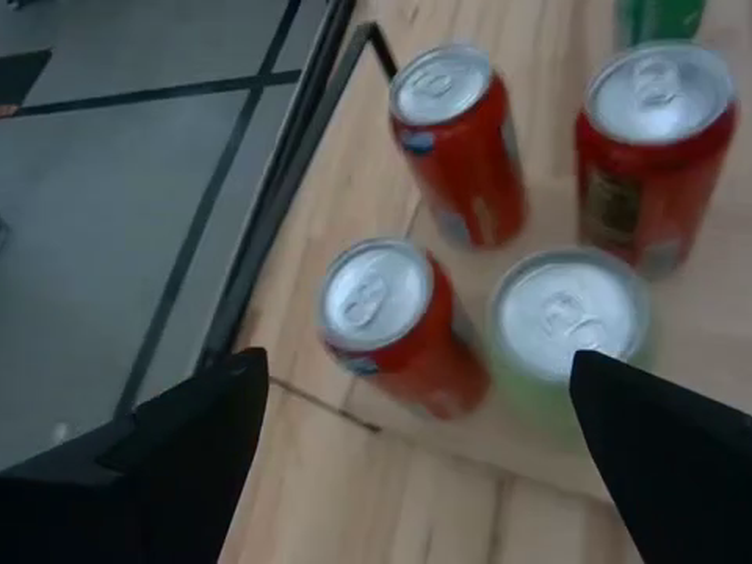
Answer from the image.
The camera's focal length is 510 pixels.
When a scanner sweeps this picture from top to bottom, does it reach the red can at pixel <450, 118> later than the green can at pixel <655, 24>? Answer: Yes
If someone said the red can at pixel <450, 118> is to the right of the green can at pixel <655, 24> in this photo, would they be right? Answer: No
A pointer held at the red can at pixel <450, 118> should indicate the green can at pixel <655, 24>. Which way in the image does it aim horizontally, right or left? Answer: Right
